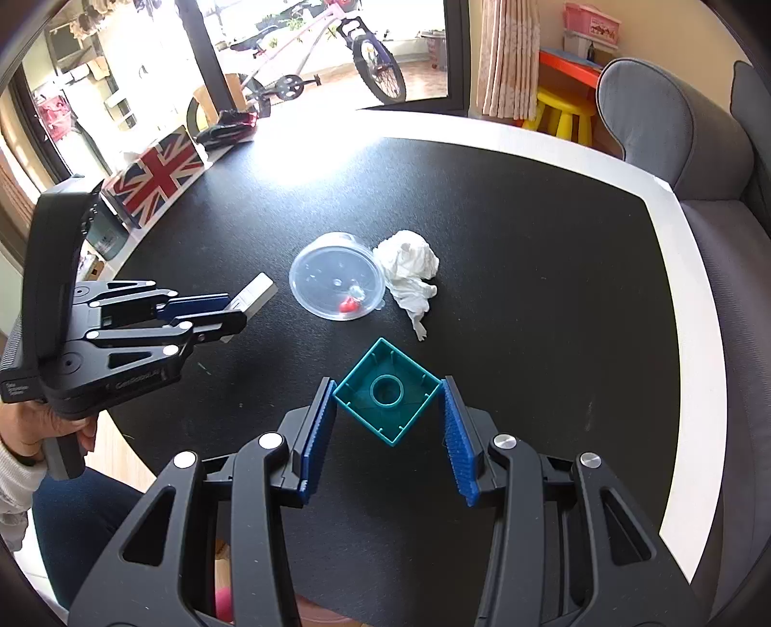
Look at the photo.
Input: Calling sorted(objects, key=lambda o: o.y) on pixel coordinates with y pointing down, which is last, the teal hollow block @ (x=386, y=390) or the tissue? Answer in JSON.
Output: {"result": "the teal hollow block"}
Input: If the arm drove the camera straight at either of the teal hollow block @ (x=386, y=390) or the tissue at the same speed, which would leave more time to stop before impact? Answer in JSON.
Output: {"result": "the tissue"}
